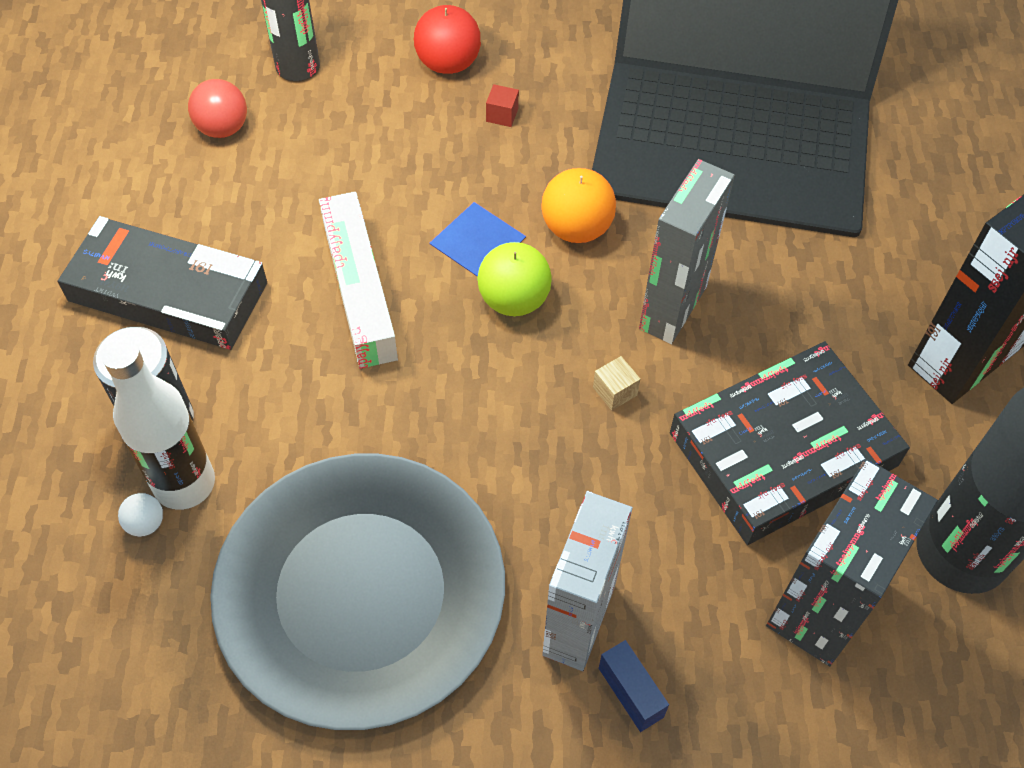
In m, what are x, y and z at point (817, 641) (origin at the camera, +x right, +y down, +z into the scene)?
(0.266, 0.225, 1.058)

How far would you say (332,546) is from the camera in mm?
1132

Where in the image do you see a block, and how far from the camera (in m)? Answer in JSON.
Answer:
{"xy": [633, 686], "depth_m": 1.031}

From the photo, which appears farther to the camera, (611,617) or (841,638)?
(611,617)

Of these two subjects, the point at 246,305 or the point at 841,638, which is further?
the point at 246,305

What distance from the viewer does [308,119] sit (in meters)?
1.412

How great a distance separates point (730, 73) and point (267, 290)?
0.599m

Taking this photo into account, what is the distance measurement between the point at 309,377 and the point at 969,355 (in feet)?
2.121

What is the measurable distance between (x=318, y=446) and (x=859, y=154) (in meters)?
0.692

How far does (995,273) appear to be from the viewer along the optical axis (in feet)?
3.510

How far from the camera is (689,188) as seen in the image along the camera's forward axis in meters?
1.128

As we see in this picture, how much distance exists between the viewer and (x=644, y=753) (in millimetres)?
1041

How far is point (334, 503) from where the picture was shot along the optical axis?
45.28 inches

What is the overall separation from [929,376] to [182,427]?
0.730 metres

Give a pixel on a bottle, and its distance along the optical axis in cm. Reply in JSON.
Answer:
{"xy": [157, 429], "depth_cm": 103.3}

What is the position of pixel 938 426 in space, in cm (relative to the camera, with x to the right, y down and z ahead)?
(42.5, 4.2, 120.9)

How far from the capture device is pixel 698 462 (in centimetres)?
116.4

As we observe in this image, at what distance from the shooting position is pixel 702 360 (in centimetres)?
124.6

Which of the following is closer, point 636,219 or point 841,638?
point 841,638
